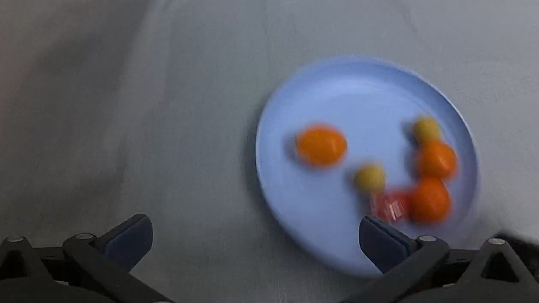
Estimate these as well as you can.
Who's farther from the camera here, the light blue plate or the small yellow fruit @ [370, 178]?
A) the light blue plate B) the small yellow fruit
A
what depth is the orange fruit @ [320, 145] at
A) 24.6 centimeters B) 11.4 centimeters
A
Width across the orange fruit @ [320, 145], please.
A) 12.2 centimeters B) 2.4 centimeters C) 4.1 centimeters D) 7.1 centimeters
C
